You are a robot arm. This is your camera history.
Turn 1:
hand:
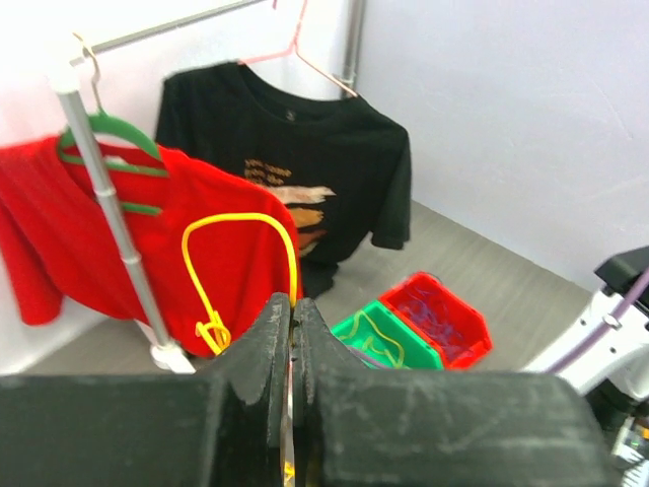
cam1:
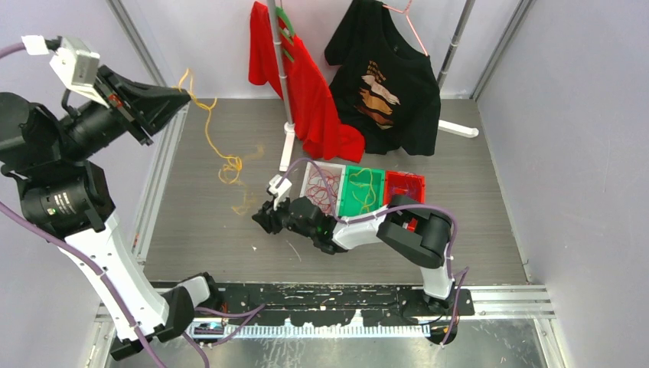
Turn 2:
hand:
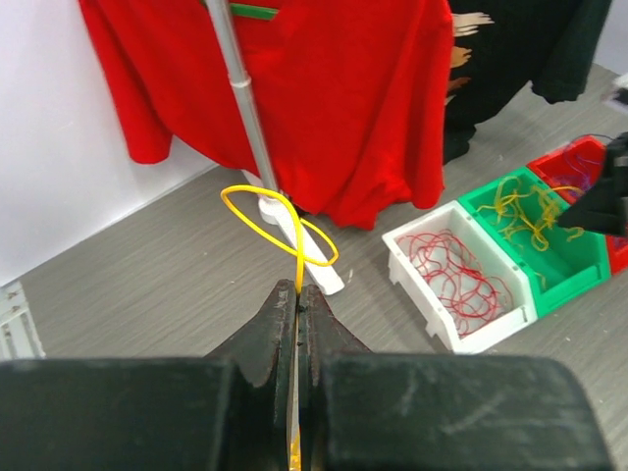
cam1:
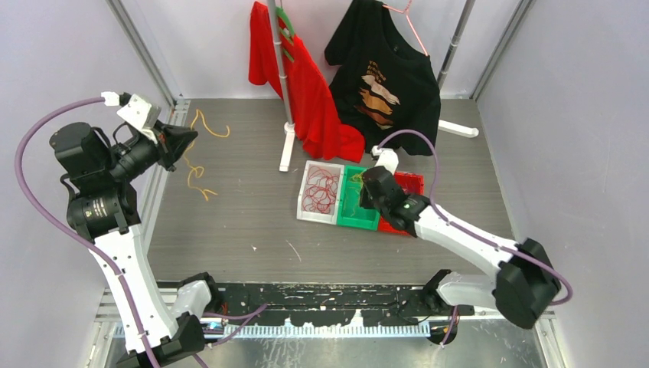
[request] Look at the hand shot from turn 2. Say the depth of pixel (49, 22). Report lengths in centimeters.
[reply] 49.1
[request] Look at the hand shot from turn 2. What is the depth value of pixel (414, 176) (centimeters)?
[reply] 52.1
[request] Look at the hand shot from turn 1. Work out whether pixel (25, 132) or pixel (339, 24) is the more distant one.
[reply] pixel (339, 24)
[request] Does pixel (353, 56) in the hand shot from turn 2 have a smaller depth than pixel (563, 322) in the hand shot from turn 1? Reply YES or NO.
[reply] YES.
